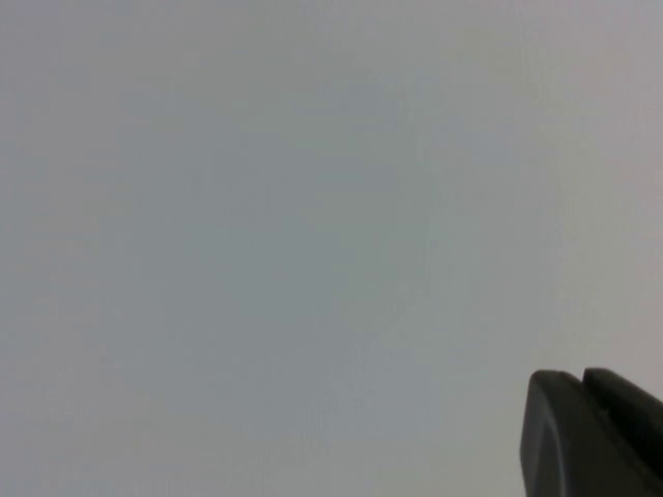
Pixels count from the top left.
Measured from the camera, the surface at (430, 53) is 35.8cm away.
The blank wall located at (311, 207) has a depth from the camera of 36.4cm.
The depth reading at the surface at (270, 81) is 36.2cm.
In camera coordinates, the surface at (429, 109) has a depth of 35.8cm.
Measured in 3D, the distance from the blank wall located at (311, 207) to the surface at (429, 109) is 8.8cm.
